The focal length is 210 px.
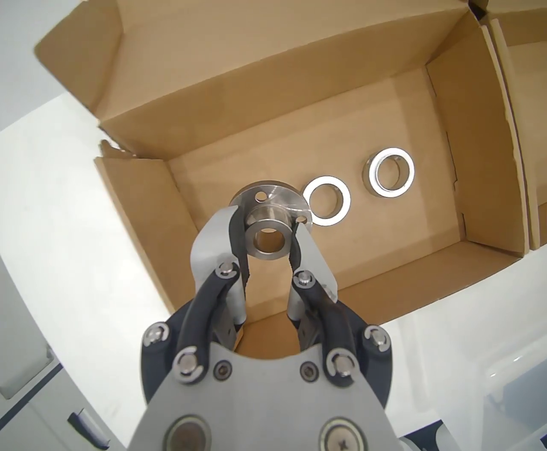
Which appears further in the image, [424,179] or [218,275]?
[424,179]

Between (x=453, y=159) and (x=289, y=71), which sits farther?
(x=453, y=159)

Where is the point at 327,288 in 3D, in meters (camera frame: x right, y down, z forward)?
(0.027, 0.026, 0.089)

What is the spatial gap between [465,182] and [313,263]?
0.759 ft

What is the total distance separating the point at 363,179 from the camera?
21.4 cm

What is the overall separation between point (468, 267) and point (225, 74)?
28.0 centimetres

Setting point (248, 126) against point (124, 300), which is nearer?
point (248, 126)

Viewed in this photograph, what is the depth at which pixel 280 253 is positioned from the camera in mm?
136

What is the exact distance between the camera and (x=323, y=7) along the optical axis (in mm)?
153

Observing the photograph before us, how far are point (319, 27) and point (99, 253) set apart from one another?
29.8 centimetres

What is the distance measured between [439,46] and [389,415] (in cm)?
46.4

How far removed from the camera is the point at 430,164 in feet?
0.711

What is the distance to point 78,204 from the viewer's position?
8.52 inches

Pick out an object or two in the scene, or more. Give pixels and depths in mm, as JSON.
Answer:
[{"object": "flanged bushing", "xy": [273, 199], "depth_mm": 126}]

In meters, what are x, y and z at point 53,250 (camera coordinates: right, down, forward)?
(-0.241, 0.026, 0.216)

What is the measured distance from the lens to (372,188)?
0.210 m

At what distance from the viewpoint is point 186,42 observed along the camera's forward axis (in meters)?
0.170

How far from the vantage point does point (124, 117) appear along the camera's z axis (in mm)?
145
